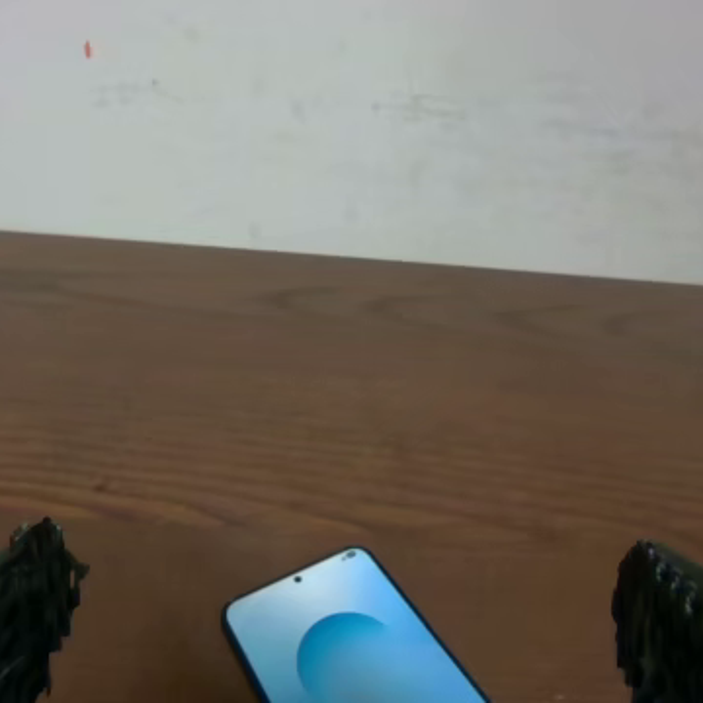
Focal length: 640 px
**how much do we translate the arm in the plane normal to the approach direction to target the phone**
Adjust 4 millimetres left and 147 millimetres down.

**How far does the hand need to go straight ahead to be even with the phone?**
Approx. 110 millimetres.

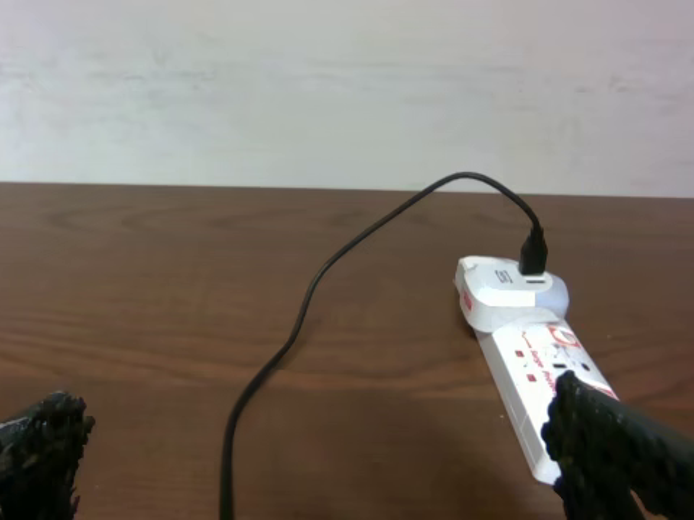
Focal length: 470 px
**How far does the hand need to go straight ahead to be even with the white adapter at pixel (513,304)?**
Approx. 212 millimetres.

